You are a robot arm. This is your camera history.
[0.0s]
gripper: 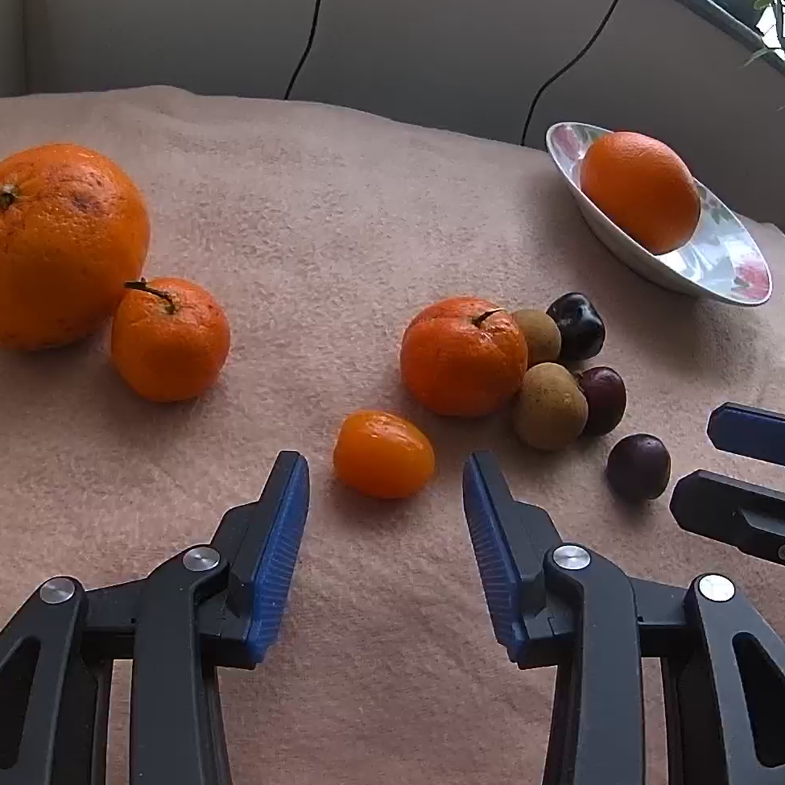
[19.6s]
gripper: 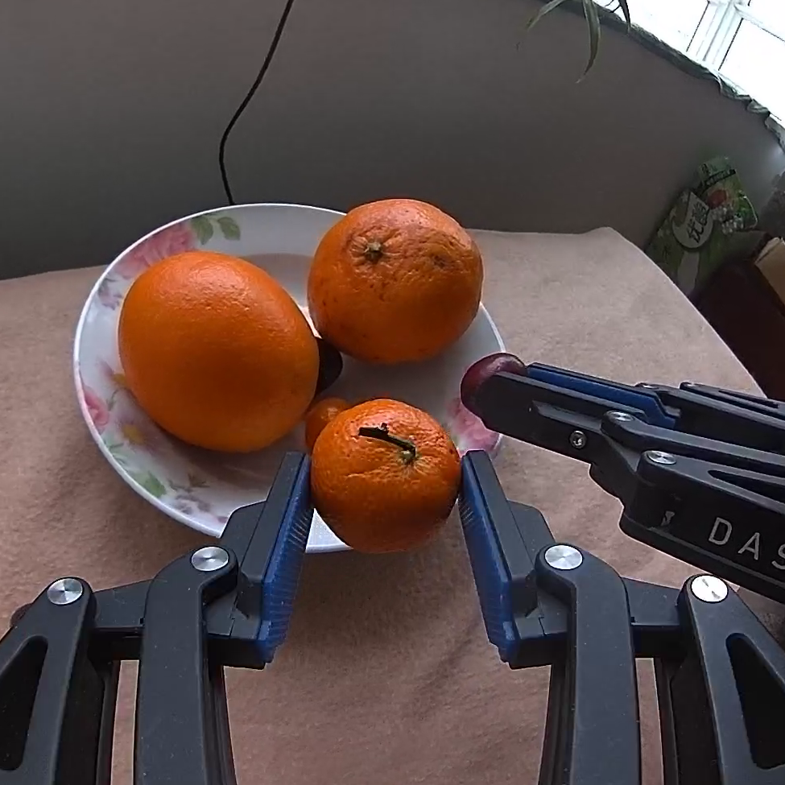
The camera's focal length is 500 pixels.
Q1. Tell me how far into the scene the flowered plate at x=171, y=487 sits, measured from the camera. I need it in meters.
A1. 0.139 m

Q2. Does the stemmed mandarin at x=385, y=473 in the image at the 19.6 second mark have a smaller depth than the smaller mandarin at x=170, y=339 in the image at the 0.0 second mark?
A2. yes

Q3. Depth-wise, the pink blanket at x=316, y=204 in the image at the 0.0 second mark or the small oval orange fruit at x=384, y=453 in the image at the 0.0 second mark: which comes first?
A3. the small oval orange fruit

